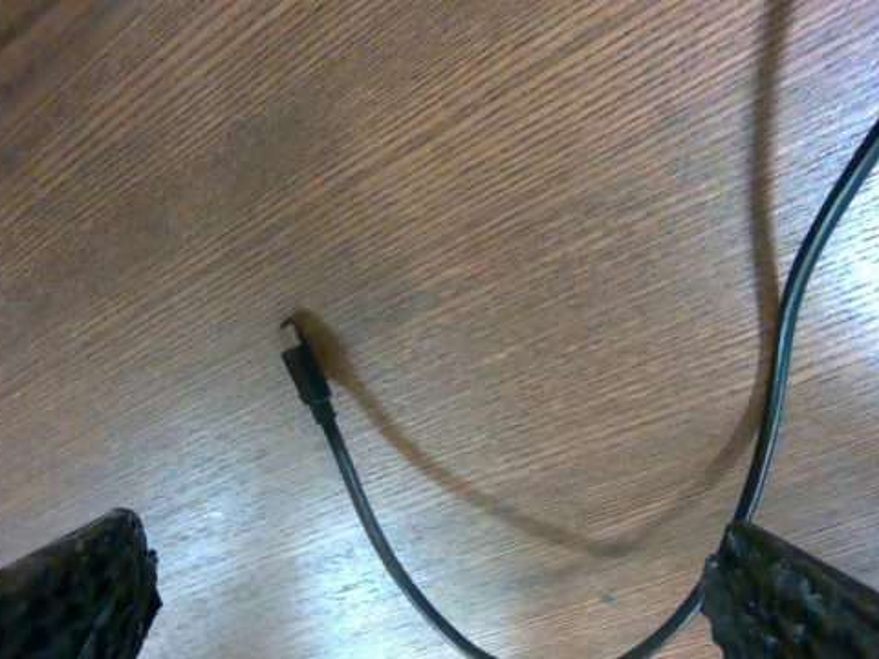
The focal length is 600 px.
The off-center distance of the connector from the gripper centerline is 4.0 centimeters left.
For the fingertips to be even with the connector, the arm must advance 8.6 centimeters.
